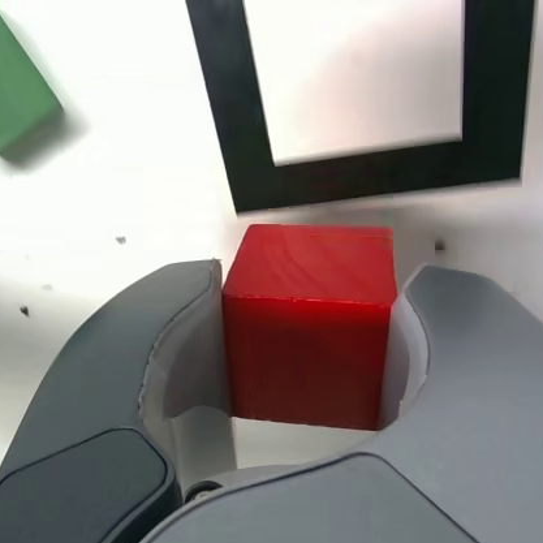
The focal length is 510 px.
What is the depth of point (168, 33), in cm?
16.4
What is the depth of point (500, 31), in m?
0.143
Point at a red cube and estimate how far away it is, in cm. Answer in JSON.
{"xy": [307, 323], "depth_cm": 10.9}
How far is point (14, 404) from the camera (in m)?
0.306
